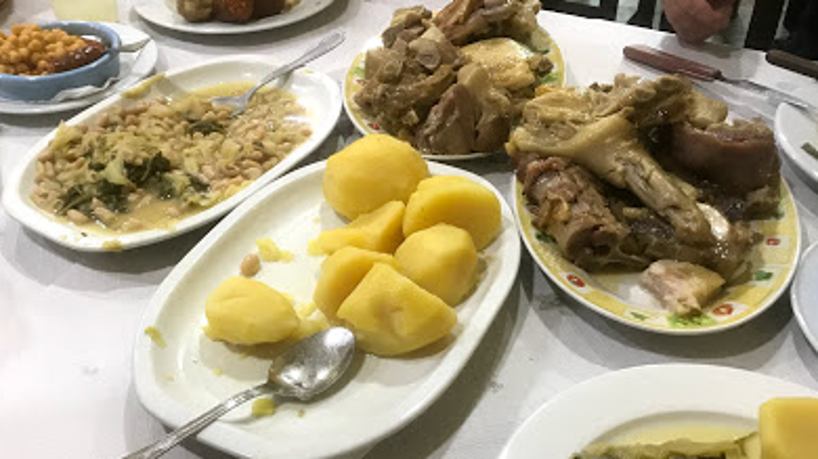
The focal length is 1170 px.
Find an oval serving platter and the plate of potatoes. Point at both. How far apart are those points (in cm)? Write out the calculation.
Oval serving platter: at (231, 369), depth ≈ 76.5 cm
Plate of potatoes: at (319, 279), depth ≈ 78.2 cm
Offset in the image plane ≈ 8.2 cm
Depth offset = 78.2 − 76.5 = 1.7 cm
Total distance = √(offset in the image plane² + depth offset²) = √(8.2² + 1.7²) = 8.4 cm
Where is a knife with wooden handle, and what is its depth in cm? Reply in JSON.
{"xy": [709, 74], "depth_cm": 100.7}
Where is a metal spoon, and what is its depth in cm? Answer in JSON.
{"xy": [282, 380], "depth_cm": 73.0}
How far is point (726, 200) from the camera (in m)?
0.830
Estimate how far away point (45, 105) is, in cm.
105.4
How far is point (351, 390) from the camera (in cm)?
74.1
